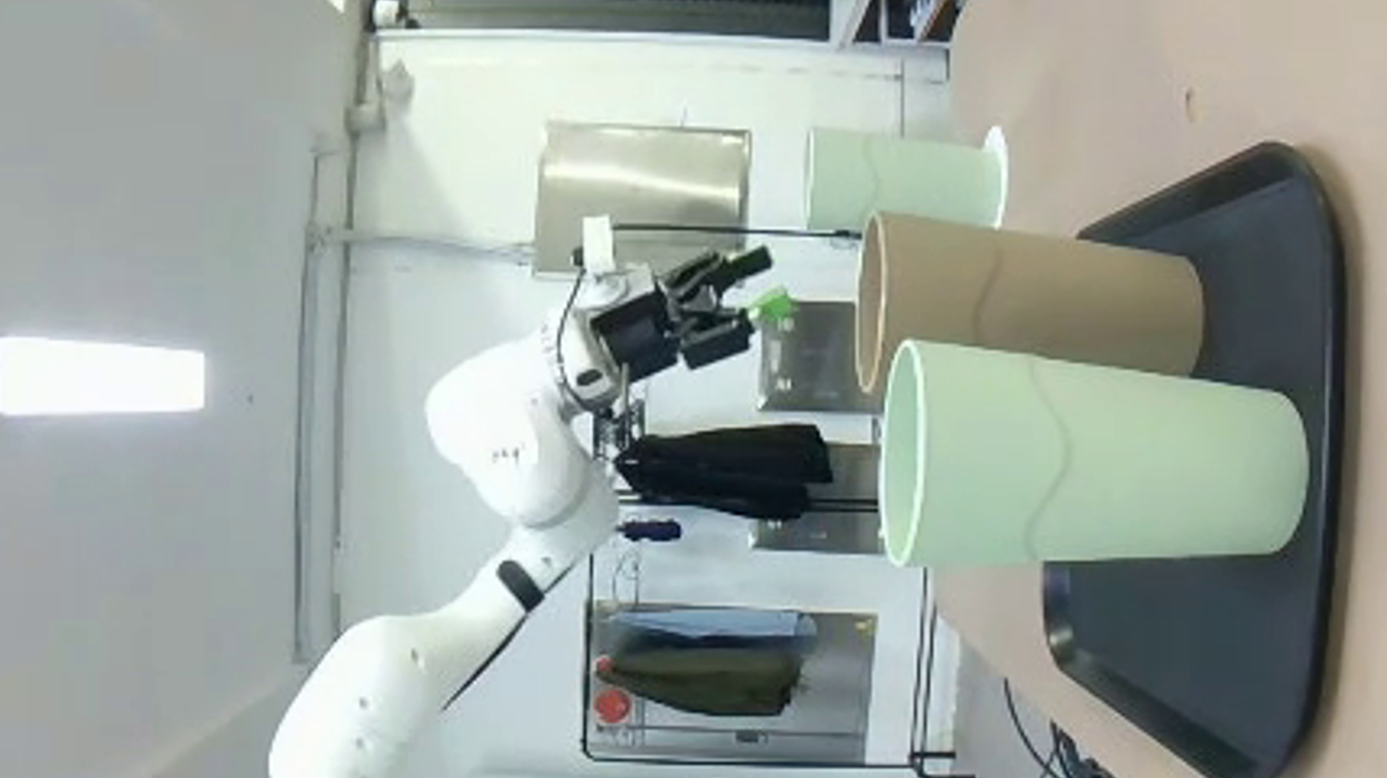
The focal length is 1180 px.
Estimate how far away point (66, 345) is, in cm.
258.4
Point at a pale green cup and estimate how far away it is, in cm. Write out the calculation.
Location: (1019, 461)
Edge pixels: (1093, 367), (1093, 559)
Apparent size = 559 - 367 = 192 px
Real size: about 7.1 cm
Depth = focal length * real size / apparent size = 1180 * 7.1 / 192 = 43.6 cm
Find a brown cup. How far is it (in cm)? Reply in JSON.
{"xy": [941, 283], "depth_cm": 50.1}
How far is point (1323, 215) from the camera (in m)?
0.38
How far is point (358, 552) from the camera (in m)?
4.44
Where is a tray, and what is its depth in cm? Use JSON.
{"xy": [1207, 649], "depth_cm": 48.9}
